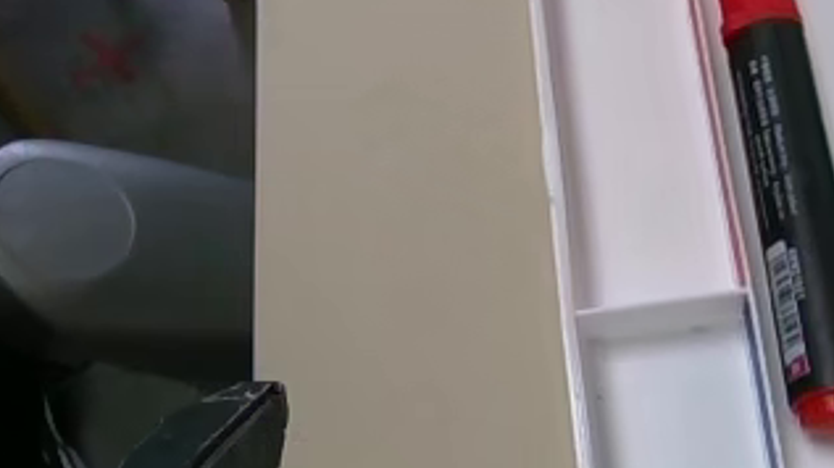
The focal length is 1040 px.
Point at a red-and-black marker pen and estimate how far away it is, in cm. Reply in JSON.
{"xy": [830, 366], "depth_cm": 20.0}
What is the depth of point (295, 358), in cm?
23.7
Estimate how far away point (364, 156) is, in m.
0.26
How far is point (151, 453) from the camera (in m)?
0.10
